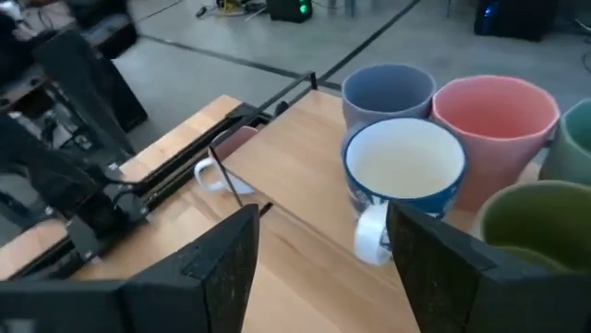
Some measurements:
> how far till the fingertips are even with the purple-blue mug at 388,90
Around 23.6 centimetres.
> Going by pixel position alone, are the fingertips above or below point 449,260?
Above.
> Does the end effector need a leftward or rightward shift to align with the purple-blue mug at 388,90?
Right.
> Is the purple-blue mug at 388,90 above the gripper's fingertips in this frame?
Yes.
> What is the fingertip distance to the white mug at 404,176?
Around 11.1 centimetres.
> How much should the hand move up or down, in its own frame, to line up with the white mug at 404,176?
Down by 2.1 centimetres.
